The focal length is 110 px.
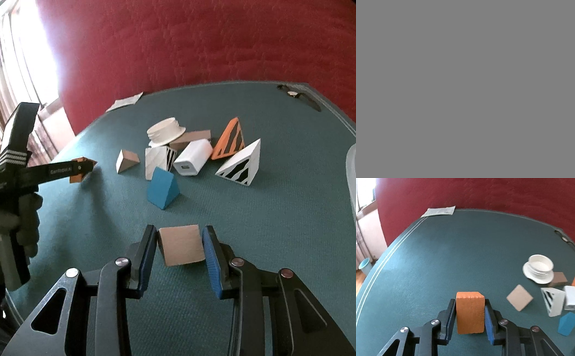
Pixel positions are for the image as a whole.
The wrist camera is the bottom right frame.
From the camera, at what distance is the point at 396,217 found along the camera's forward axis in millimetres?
510

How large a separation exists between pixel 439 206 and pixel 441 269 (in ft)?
1.412

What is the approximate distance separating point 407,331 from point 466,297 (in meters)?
0.065

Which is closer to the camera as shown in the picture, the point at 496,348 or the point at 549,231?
the point at 496,348

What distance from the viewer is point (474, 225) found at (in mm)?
314

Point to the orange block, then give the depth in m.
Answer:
(470, 313), 0.100 m

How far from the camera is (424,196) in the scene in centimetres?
43.0

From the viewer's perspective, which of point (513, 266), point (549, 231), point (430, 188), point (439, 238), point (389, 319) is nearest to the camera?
point (389, 319)

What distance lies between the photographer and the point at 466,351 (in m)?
0.094

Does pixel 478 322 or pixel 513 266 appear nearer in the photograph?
pixel 478 322

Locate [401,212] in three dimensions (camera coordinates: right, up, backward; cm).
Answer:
(-38.4, 33.3, -48.7)

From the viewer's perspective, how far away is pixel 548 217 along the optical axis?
0.400 metres

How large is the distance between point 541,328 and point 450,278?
0.541 feet

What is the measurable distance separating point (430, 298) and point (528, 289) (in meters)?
0.157

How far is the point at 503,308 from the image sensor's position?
0.434 feet

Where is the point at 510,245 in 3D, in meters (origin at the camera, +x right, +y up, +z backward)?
(0.111, 0.055, -0.242)

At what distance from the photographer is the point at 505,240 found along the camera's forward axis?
0.840ft

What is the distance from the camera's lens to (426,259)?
0.207 m
